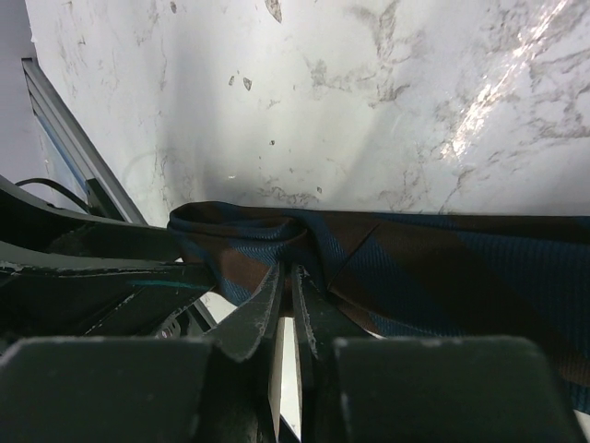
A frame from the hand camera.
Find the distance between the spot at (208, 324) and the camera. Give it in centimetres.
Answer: 29.8 centimetres
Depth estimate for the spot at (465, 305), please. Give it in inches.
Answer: 3.9 inches
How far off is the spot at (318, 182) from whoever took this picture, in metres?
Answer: 0.144 metres
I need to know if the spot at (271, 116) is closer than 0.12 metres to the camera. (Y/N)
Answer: N
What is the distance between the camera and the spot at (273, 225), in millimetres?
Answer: 154 millimetres
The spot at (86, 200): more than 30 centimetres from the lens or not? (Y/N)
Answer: Y
